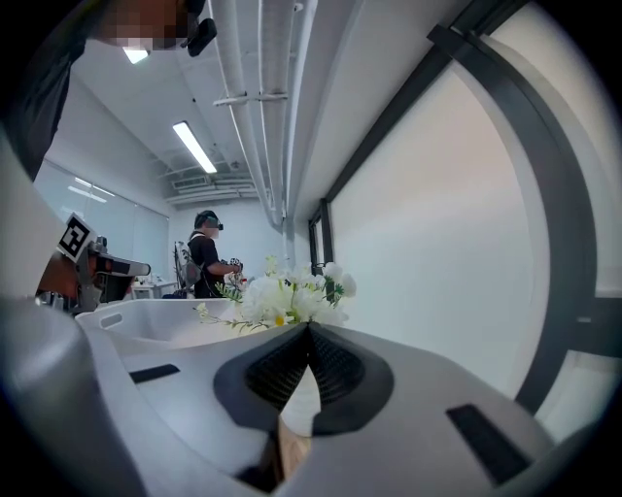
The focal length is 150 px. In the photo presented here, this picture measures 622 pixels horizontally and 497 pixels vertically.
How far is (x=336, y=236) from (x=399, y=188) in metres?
0.95

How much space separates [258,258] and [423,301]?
330.9 cm

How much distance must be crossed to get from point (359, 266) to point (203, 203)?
4008mm

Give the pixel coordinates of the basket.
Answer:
(156, 326)

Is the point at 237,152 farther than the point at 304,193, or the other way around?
the point at 237,152

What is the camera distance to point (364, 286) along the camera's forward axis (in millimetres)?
1052

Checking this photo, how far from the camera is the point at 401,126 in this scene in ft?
1.73

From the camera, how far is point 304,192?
4.875 ft

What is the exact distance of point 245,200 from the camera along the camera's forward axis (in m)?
3.43

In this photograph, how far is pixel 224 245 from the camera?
322.4 centimetres

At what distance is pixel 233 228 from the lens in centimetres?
330.6

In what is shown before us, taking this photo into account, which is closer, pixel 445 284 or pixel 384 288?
pixel 445 284

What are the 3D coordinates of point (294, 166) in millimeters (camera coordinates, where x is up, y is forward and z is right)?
(872, 1365, -157)

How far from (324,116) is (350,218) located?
0.80 m

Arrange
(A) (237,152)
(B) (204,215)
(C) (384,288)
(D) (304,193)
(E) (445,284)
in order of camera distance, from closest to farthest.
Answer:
(E) (445,284) < (C) (384,288) < (B) (204,215) < (D) (304,193) < (A) (237,152)

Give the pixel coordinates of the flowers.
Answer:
(291, 297)

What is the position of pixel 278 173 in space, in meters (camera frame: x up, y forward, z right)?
(0.826, 1.409, -0.333)

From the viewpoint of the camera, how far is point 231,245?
10.694 feet

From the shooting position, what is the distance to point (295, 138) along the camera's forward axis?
0.99m
